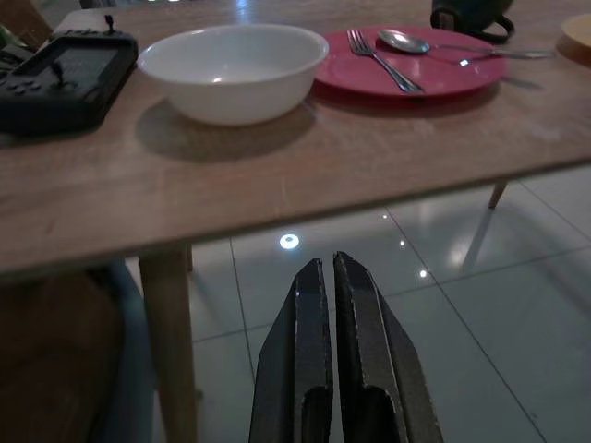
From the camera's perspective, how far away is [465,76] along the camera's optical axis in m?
0.36

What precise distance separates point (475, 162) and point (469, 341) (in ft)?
2.82

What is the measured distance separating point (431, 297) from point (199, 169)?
3.203 feet

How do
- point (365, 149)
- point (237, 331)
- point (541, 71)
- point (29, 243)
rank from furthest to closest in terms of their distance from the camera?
point (237, 331), point (541, 71), point (365, 149), point (29, 243)

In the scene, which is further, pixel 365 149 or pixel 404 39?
pixel 404 39

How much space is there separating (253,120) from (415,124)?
0.420ft

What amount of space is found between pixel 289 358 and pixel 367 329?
1.6 centimetres

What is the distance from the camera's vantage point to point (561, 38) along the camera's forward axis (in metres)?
0.47

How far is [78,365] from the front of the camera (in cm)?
38.1

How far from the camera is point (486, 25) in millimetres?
435

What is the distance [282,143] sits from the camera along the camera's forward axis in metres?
0.28

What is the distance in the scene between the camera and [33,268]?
0.19 meters

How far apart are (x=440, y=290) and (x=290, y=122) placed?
0.95 metres

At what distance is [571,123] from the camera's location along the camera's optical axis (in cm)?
30.0

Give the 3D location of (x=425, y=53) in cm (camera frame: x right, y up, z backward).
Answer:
(13.7, 18.2, -41.4)

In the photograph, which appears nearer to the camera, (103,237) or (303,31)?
(103,237)

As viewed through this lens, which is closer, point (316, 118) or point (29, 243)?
point (29, 243)

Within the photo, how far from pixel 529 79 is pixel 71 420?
1.779 feet

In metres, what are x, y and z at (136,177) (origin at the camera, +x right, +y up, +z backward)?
(-0.109, 0.029, -0.253)

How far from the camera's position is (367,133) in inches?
11.54

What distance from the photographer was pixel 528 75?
1.236 feet

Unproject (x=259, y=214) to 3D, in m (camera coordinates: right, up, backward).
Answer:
(-0.024, 0.003, -0.222)

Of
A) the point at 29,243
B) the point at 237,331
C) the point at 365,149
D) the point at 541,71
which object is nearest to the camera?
the point at 29,243
